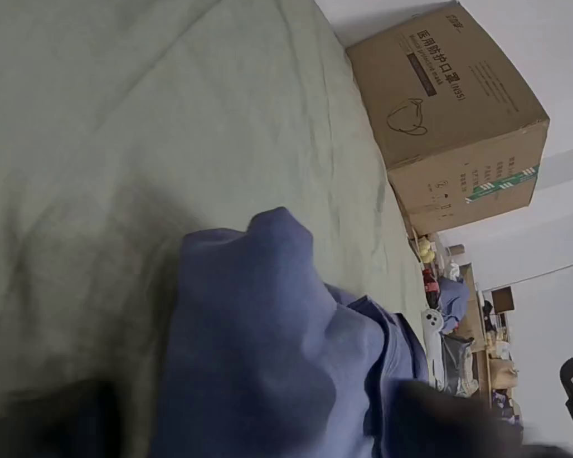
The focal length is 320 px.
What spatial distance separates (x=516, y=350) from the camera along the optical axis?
296.8 cm

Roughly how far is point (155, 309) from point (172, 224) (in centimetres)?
3.9

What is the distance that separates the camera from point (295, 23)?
1.550 feet

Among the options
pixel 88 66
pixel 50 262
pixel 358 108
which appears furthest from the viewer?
pixel 358 108

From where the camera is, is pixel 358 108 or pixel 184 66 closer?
pixel 184 66

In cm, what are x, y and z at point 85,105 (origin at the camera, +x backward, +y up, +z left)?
(-10.6, 5.2, 8.1)

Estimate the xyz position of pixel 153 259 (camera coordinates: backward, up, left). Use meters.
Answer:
(-0.120, -0.012, 0.054)

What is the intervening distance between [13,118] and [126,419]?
0.110 metres

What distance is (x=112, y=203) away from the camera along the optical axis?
109 mm

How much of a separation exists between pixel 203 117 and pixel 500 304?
13.701 ft

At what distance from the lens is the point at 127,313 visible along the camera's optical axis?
104 mm

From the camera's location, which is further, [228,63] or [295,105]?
[295,105]

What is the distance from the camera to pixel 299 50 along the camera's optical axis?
1.374 feet

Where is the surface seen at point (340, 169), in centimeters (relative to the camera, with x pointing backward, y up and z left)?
(-39.7, 7.6, -6.9)

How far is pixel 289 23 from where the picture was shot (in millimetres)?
436

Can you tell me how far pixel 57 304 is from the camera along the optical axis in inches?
3.20

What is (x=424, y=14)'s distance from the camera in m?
0.939

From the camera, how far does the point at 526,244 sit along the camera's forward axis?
2.834 m

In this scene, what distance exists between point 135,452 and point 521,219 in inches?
149.07

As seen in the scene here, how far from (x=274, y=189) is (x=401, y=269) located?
0.470 metres

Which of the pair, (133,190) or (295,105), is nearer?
(133,190)

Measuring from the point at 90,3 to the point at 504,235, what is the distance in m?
3.826

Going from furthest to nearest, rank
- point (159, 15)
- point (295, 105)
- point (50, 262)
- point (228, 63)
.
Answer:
point (295, 105)
point (228, 63)
point (159, 15)
point (50, 262)
